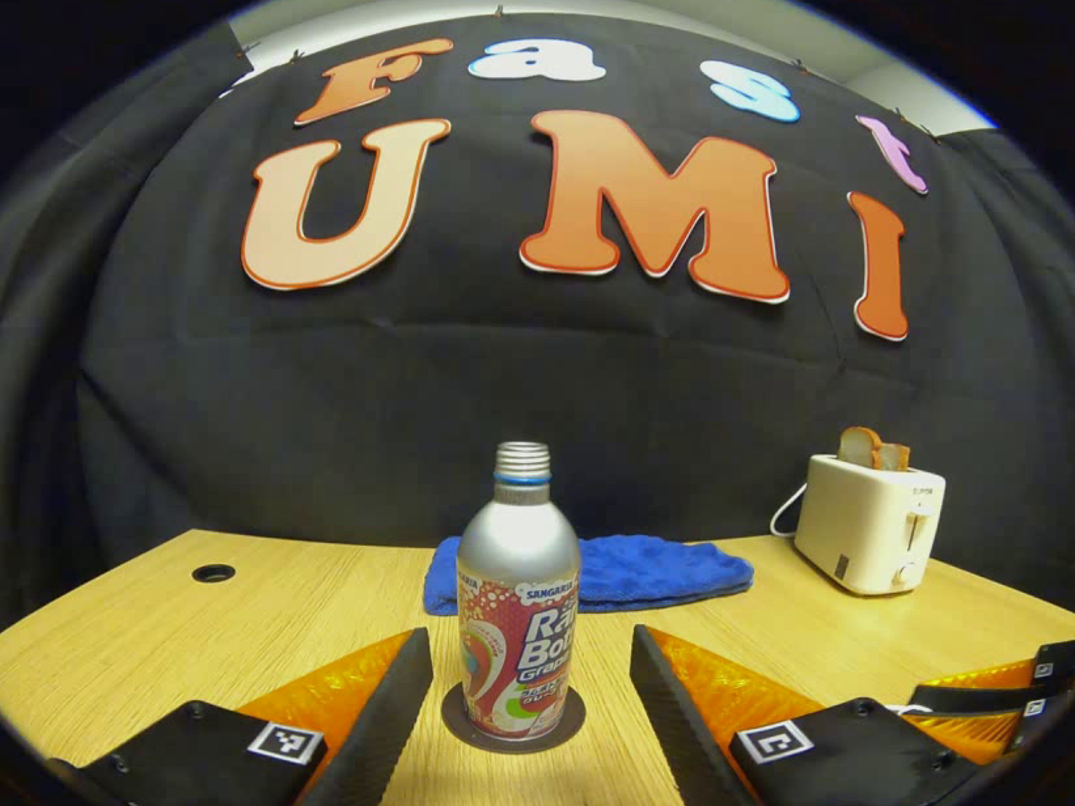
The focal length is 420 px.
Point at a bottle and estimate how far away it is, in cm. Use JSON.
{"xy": [519, 548], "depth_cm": 16.6}
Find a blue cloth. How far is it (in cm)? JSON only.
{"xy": [647, 572], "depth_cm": 39.5}
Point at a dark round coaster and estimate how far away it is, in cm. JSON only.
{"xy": [466, 732], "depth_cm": 19.4}
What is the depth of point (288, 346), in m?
0.449
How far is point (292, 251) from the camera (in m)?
0.425
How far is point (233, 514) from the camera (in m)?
0.500
